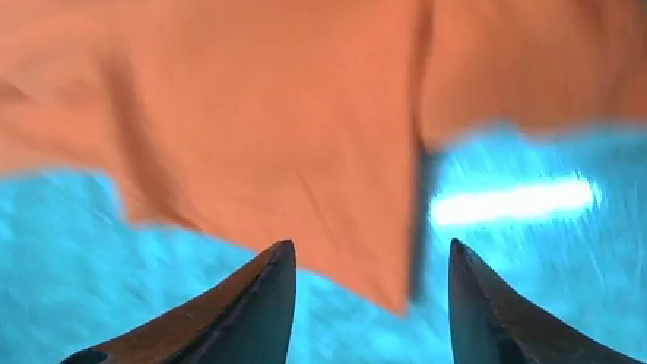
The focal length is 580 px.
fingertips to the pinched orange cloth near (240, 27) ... 5.0 inches
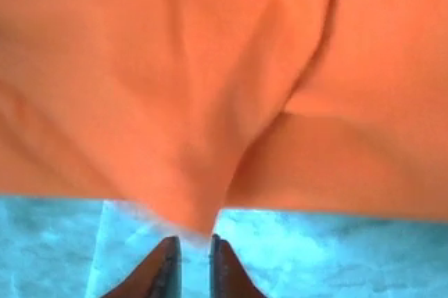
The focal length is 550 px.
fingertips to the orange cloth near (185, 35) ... 2.7 inches
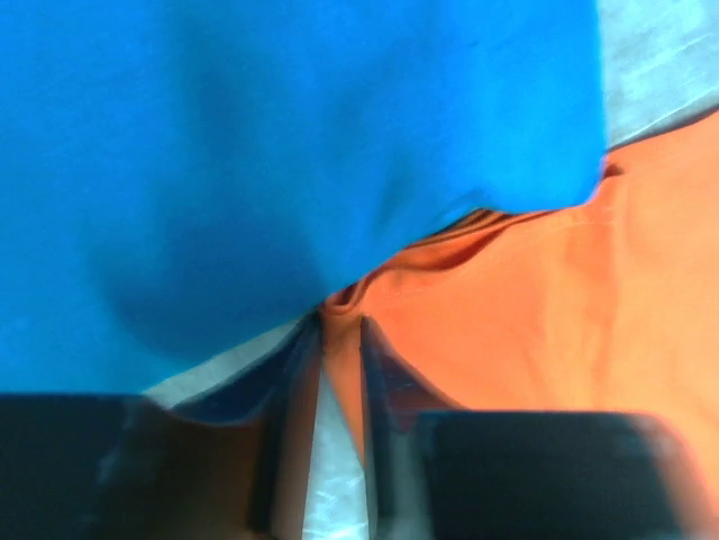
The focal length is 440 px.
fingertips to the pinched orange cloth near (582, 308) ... 4.7 inches
